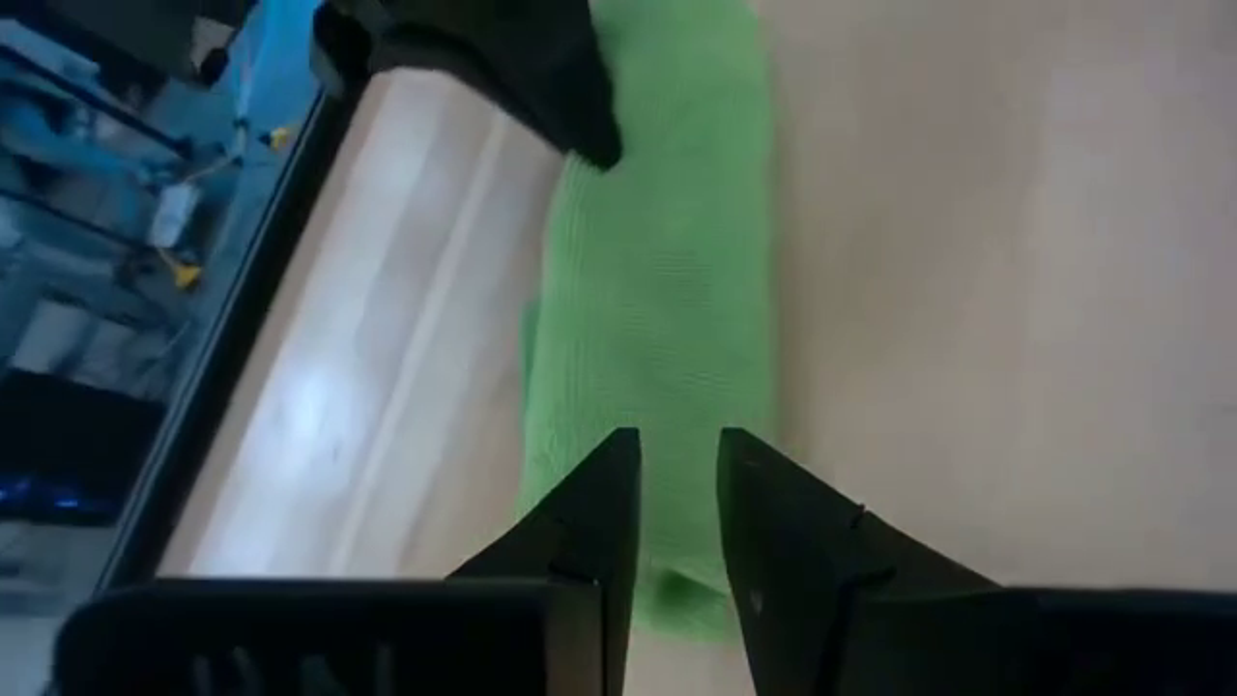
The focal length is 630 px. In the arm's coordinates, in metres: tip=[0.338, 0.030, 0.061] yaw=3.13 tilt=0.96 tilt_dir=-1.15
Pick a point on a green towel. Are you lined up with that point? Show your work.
Green towel: pixel (650, 318)
Spot straight below the gripper: (803, 537)
Gap right in the image ~ -0.030 m
Gap up in the image ~ 0.062 m
Image right, in the arm's axes = (cos(yaw), sin(yaw)) = (cos(3.13), sin(3.13)) = (-1.000, 0.012)
Image up, in the arm's axes = (-sin(yaw), cos(yaw)) = (-0.012, -1.000)
Move = gap right * image right + gap up * image up = -0.030 * (-1.000, 0.012) + 0.062 * (-0.012, -1.000) = (0.029, -0.062) m
New position = tip + move = (0.338, 0.030) + (0.029, -0.062) = (0.367, -0.032) m
Distance to move = sqrt(0.029**2 + (-0.062)**2) = 0.068 m
Lined up (within 0.02 m)? 0.068 >= 0.02, so no
